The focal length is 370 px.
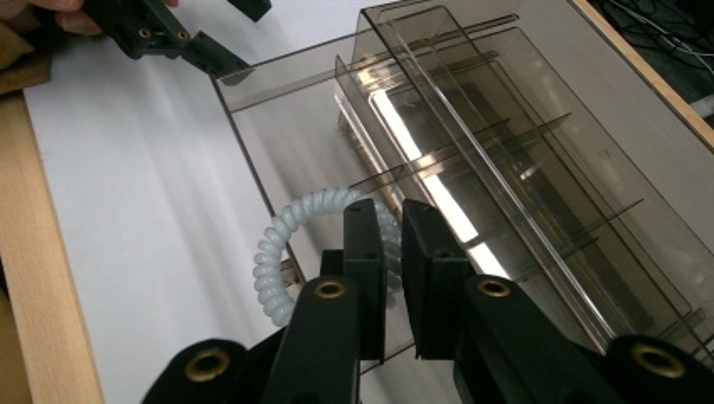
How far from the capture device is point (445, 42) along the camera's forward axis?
0.23 metres

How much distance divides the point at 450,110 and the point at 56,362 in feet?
0.84

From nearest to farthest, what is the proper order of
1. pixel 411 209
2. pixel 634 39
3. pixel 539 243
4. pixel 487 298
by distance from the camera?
1. pixel 487 298
2. pixel 411 209
3. pixel 539 243
4. pixel 634 39

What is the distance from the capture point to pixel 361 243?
84mm

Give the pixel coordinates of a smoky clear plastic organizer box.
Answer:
[506, 169]

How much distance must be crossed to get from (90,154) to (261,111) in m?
0.12

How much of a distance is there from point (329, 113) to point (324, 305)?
0.23m

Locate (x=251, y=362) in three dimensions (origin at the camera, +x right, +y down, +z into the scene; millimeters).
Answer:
(-17, 26, 60)

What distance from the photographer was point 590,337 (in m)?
0.14

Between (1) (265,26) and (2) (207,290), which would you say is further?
(1) (265,26)

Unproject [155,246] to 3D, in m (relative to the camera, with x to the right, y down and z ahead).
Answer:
(-0.123, 0.027, 0.224)

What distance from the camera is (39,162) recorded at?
241 mm

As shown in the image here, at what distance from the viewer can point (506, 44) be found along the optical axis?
262mm

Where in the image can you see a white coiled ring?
[290,244]

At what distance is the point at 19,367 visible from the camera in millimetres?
217

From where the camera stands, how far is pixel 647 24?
1.40 meters

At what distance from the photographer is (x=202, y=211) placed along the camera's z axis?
0.24 meters

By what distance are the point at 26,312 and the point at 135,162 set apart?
0.11 metres

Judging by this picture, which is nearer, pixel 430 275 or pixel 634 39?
pixel 430 275
